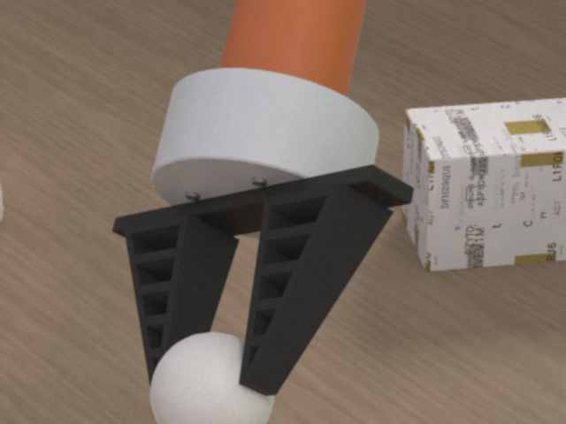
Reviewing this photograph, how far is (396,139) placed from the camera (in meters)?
1.290

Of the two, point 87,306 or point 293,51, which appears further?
point 87,306

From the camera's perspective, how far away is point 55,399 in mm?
1026

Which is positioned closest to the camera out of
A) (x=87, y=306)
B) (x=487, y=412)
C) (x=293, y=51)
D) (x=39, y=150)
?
(x=293, y=51)

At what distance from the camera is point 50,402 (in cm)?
102.4

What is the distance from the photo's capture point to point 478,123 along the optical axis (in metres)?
1.146

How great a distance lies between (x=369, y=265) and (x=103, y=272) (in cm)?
15.1

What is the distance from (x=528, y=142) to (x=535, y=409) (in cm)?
17.5

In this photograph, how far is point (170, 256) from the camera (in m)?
0.676

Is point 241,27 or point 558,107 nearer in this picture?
point 241,27

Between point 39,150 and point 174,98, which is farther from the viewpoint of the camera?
point 39,150

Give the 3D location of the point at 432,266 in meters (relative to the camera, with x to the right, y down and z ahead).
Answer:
(0.085, 0.031, 1.138)

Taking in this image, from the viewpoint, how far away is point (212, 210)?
2.198ft

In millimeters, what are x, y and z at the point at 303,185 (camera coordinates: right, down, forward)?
(7, -8, 638)

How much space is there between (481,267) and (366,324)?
91 mm

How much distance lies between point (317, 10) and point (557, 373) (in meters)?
0.426

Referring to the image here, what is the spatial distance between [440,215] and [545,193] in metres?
0.060

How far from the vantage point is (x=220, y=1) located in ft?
4.903

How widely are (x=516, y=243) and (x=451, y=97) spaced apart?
22.7 centimetres

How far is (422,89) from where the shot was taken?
4.450 feet

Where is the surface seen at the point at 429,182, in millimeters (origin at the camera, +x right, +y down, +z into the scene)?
(81, -16, 1112)

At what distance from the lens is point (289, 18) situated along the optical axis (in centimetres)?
67.0

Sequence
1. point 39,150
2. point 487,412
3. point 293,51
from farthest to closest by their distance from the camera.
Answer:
point 39,150, point 487,412, point 293,51
